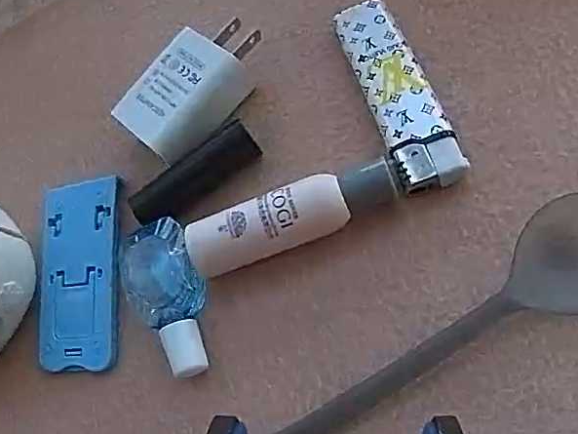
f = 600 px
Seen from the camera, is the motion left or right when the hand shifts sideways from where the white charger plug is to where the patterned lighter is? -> right
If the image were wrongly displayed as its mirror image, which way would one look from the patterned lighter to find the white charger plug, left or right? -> right
